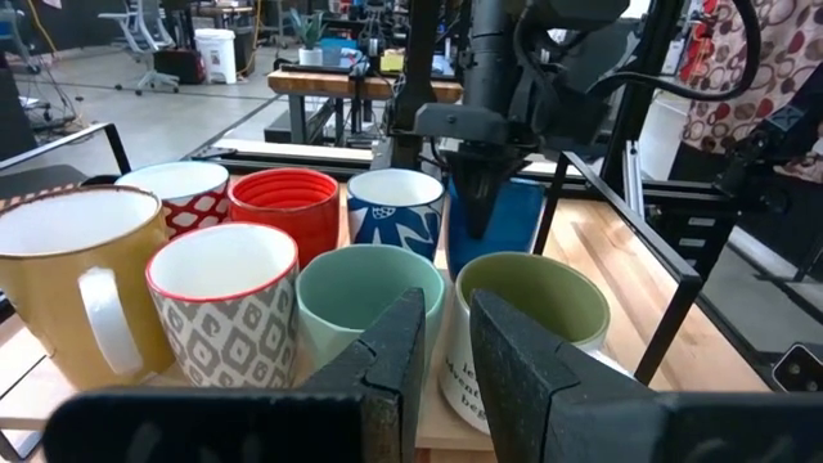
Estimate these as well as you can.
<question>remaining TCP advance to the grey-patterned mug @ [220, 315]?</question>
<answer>about 3.8 in</answer>
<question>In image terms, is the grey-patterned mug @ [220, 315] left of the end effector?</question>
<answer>yep</answer>
